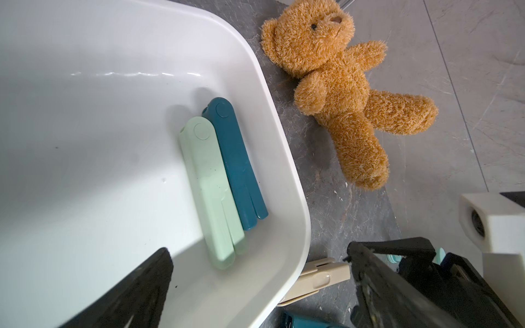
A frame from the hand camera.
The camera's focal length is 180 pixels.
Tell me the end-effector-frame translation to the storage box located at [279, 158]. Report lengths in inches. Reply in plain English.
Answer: Your fingertips get to the storage box located at [279, 158] if you move the hand 0.7 inches right, 0.1 inches up and 4.1 inches forward.
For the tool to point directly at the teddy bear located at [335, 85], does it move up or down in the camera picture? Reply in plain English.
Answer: In my own camera frame, to point at the teddy bear located at [335, 85] I have to go up.
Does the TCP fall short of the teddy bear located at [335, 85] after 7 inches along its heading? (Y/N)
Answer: Y
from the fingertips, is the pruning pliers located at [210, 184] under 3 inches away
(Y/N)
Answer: N
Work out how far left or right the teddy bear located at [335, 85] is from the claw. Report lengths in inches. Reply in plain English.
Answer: The side offset from the fingertips to the teddy bear located at [335, 85] works out to 4.6 inches right.
